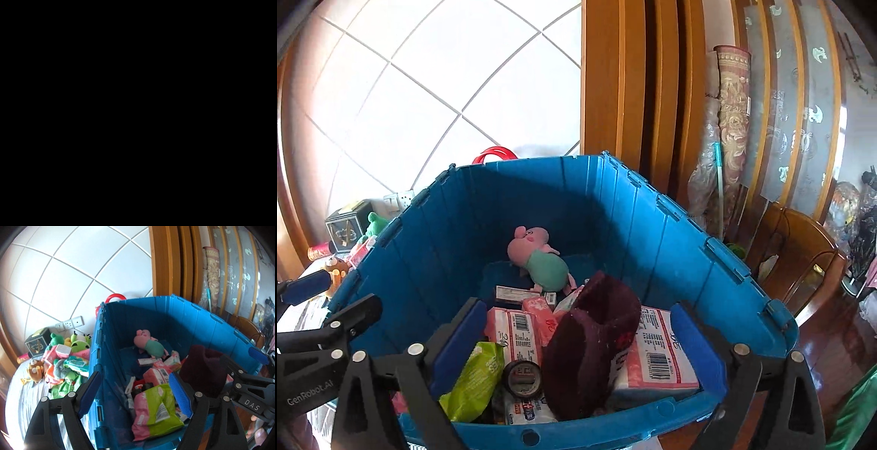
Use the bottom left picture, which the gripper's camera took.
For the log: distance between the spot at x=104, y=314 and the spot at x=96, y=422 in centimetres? 35.2 cm
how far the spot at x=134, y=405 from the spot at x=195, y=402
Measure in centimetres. 20.4 cm
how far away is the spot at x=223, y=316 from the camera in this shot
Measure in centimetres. 98.2 cm
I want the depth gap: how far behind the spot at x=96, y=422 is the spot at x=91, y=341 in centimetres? 60.3 cm
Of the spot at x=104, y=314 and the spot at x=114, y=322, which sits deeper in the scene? The spot at x=114, y=322
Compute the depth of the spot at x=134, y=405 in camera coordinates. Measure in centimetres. 23.0 cm
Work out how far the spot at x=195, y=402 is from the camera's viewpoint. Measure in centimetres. 6.3 cm
